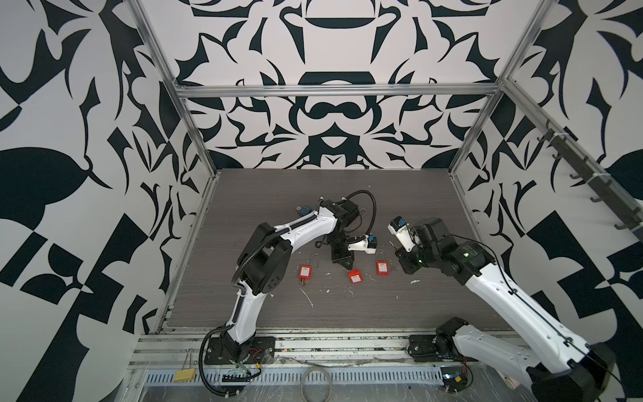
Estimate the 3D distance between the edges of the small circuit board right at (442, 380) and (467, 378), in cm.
7.3
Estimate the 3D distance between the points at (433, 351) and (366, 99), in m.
0.901
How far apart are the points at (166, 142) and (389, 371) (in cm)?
105.3
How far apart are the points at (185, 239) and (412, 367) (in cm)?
93.8
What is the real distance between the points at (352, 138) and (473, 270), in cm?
79.8
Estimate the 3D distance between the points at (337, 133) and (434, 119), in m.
0.419
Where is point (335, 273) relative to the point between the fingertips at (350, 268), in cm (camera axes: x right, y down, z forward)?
-4.7, 3.3, 5.7
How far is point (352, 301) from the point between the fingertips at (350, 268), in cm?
11.1
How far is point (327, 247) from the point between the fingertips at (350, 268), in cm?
13.3
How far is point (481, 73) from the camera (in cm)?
93.6
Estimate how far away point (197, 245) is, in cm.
98.9
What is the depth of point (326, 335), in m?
0.789
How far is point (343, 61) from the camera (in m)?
0.900
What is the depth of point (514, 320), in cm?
45.5
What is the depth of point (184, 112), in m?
1.024
